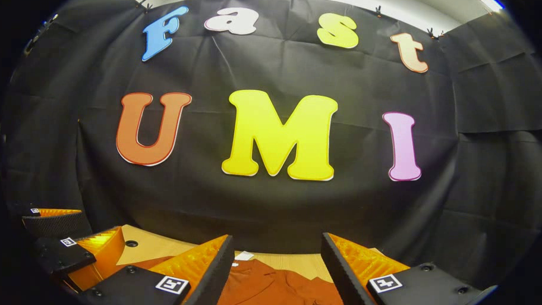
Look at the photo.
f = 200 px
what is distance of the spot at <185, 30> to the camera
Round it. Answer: About 68 centimeters.
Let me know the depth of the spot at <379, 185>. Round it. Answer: It's roughly 63 centimeters from the lens.
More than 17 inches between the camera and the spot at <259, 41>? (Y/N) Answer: Y.
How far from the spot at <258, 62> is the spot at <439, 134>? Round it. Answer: Around 91 centimeters.
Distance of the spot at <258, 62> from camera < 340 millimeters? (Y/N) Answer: N.
